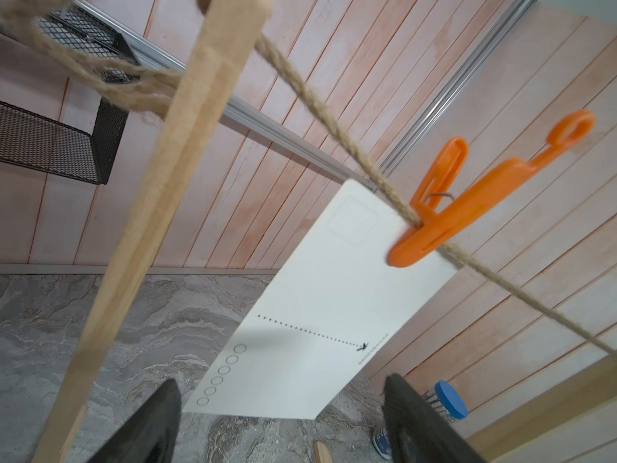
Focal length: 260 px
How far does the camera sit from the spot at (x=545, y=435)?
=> 28.9 cm.
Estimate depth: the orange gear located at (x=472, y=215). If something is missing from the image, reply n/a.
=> n/a
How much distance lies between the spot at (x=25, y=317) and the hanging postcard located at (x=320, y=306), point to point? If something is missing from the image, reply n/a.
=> 47.2 cm.
